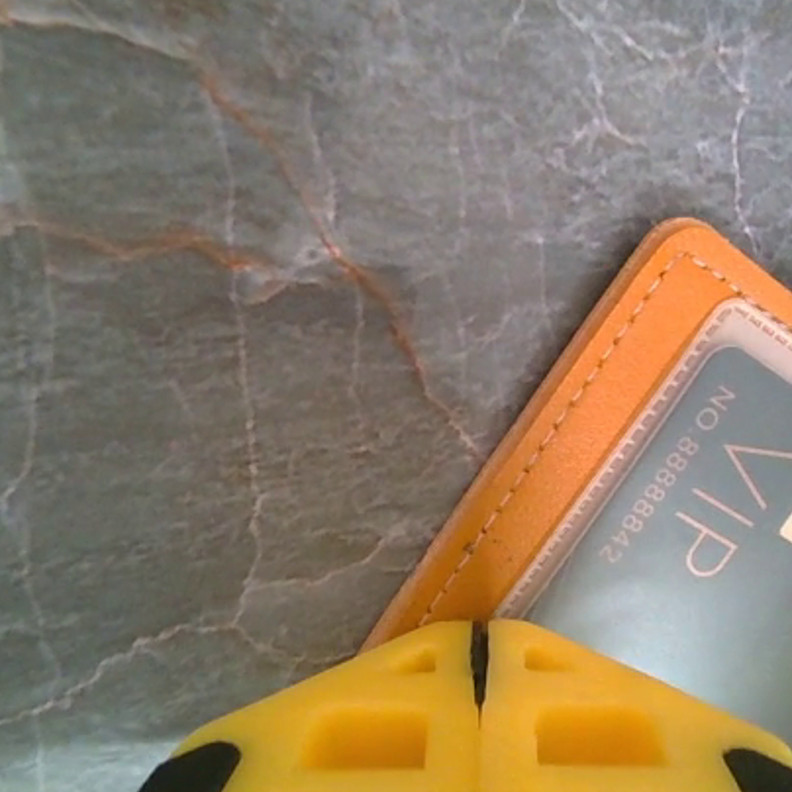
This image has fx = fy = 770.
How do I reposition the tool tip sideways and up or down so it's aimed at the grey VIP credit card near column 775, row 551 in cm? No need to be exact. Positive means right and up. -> (+4, +1)
